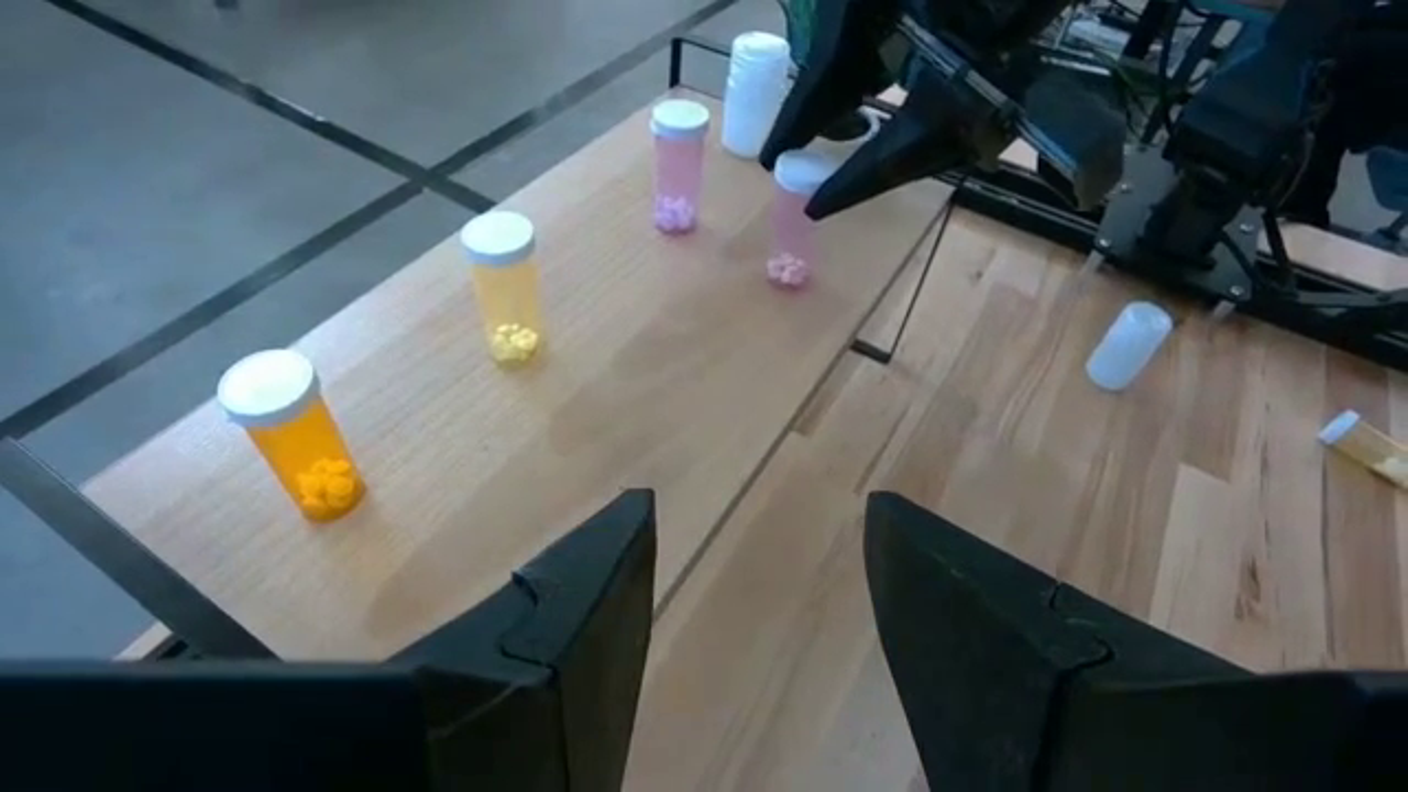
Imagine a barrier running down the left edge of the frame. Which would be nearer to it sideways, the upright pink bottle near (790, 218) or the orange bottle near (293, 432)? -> the orange bottle
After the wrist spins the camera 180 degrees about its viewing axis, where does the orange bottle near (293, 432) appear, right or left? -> right
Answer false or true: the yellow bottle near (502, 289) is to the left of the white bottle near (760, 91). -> true
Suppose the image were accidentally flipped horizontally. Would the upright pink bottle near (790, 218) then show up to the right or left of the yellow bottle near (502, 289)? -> left
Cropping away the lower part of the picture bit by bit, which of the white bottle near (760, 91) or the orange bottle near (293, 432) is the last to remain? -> the white bottle
